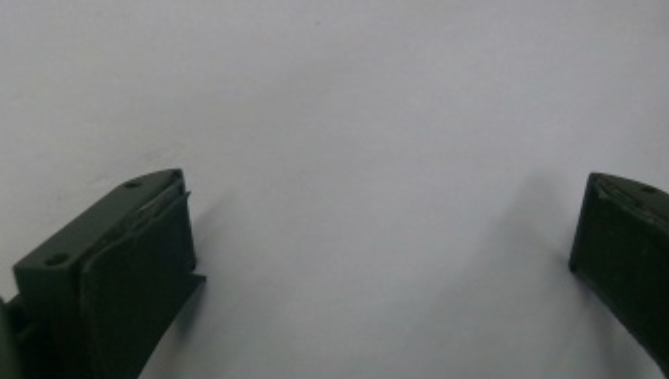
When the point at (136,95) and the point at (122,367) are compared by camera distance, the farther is the point at (136,95).
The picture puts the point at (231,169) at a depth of 109 millimeters.
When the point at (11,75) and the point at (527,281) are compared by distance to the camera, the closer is the point at (527,281).
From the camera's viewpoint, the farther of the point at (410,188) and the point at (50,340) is the point at (410,188).
